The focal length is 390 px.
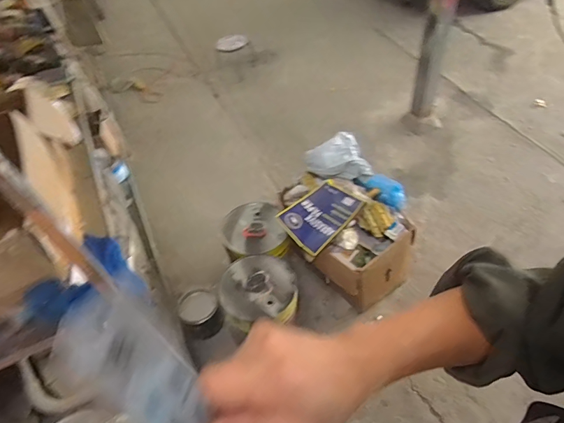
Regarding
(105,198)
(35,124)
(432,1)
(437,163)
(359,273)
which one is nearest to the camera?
(35,124)

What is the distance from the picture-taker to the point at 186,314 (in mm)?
1542

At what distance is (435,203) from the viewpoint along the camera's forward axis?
1939 millimetres

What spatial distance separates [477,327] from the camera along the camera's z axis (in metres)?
0.32

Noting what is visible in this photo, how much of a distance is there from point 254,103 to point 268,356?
2.39 meters

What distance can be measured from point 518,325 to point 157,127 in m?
2.55

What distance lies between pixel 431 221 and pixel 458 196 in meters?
0.24

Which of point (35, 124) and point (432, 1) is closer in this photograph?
point (35, 124)

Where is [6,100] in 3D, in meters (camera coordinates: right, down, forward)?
(-0.659, -0.268, 1.023)

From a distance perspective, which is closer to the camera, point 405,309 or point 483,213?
point 405,309

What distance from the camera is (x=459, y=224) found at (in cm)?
187.2

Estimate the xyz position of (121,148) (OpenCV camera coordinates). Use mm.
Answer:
(-866, -343, 2247)

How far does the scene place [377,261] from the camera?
1.49 meters

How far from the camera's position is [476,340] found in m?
0.32

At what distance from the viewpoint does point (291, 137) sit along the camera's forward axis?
2.41 m

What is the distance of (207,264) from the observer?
1.93m

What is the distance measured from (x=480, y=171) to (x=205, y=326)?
1627mm

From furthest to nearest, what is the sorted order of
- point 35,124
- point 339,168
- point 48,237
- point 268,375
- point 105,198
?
point 339,168
point 105,198
point 35,124
point 48,237
point 268,375

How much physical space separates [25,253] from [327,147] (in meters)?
1.13

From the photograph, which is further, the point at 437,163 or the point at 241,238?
the point at 437,163

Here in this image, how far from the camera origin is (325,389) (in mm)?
254

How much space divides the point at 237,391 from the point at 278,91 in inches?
95.41

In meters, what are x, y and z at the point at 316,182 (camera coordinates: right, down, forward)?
(0.151, -0.123, 1.682)
